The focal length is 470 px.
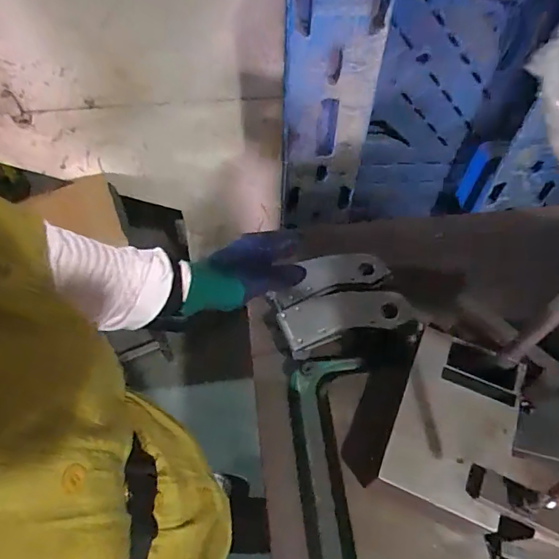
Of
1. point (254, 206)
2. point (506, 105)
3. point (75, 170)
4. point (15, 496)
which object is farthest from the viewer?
point (254, 206)

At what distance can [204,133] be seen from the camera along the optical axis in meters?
0.998

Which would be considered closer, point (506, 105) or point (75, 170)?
point (506, 105)

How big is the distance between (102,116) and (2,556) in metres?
0.895

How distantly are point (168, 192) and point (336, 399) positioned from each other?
0.744 metres

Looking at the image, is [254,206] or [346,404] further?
[254,206]

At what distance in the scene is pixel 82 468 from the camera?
9.61 inches

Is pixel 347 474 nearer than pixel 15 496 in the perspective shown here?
No

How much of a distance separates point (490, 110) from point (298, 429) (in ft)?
2.395

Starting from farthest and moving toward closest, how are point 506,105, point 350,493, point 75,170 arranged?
point 75,170 > point 506,105 > point 350,493

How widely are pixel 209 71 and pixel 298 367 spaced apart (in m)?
0.617

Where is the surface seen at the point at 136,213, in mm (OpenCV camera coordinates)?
(-363, -168, 1192)

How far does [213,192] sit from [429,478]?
0.886 metres

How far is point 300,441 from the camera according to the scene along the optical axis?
0.597 m

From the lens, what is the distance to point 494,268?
743mm

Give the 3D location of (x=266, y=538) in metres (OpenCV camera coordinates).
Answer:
(-0.033, 0.674, 1.218)

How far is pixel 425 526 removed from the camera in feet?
1.685

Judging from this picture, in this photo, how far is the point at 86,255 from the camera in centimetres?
47.6

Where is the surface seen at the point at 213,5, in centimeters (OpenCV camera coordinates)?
(-11.9, -49.4, 84.3)

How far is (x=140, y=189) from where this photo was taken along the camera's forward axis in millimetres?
1126

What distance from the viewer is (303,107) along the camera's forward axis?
798 millimetres

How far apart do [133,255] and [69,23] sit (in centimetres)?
48.8

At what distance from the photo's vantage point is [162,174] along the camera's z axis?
1.093 meters
